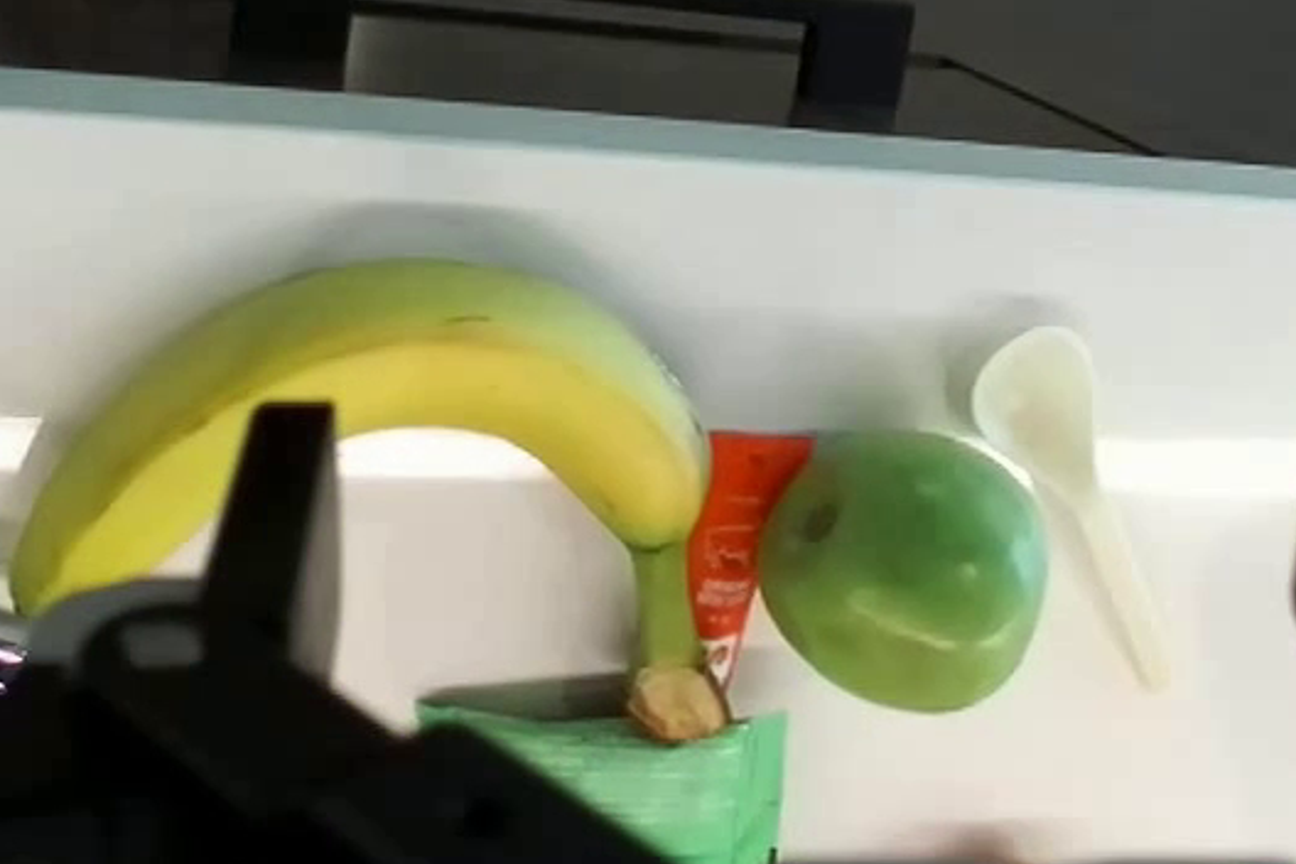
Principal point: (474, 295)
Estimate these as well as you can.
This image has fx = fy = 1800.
<question>Suppose the camera sits at the origin with axes x right, y up, z forward. Where, in mm, is the green packet?</question>
<answer>(57, -134, 486)</answer>
<question>Roughly where is the banana relative to the camera, in mm? Use x right, y up, z forward for the axes and give x, y, z.</question>
<answer>(-9, -11, 416)</answer>
<question>What is the position of the green apple expressed in the camera frame? Axes: x right, y up, z forward. Answer in mm.</question>
<answer>(110, -58, 458)</answer>
